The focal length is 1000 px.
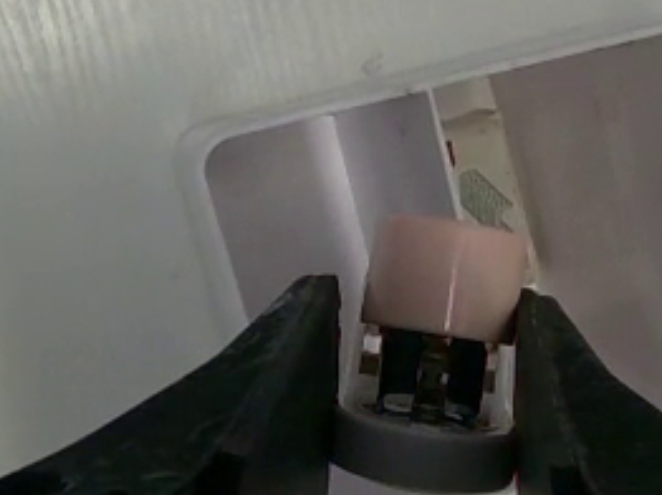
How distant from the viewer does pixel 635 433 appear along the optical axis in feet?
0.289

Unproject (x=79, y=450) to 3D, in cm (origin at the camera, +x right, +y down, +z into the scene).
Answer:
(-2.2, 1.8, 9.1)

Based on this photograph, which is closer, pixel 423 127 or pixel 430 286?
pixel 430 286

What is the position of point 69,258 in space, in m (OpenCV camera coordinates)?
(-0.070, 0.003, 0.280)

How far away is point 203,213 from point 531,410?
0.193 m

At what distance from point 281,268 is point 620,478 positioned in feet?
0.706

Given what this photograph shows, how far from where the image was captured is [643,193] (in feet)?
0.741

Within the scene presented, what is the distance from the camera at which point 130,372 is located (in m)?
0.287

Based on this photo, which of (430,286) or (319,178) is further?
(319,178)

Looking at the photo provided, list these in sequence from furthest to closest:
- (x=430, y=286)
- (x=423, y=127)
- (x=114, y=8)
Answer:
1. (x=114, y=8)
2. (x=423, y=127)
3. (x=430, y=286)

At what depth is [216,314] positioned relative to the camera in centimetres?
29.0

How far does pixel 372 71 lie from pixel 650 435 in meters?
0.217

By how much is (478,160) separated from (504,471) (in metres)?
0.163

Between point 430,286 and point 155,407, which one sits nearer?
point 155,407

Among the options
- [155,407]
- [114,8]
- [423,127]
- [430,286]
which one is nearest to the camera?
[155,407]

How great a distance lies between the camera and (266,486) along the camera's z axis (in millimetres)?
89

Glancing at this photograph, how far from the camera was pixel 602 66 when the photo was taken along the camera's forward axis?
0.229 meters

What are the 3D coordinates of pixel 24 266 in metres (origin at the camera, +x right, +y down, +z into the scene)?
(-0.081, 0.005, 0.278)

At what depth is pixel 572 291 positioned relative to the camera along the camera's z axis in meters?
0.281

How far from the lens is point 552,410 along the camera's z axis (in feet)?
0.321

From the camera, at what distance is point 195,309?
289 millimetres

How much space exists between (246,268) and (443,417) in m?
0.158

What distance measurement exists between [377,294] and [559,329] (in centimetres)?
2.8
